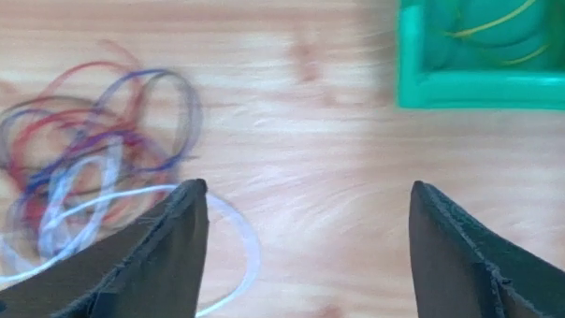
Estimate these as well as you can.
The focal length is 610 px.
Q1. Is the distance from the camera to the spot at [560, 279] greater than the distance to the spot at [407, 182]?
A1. no

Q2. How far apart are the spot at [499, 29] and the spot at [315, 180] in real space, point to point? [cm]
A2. about 15.3 centimeters

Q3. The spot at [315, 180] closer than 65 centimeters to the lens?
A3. yes

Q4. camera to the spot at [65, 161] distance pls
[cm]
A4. about 42.4 centimeters

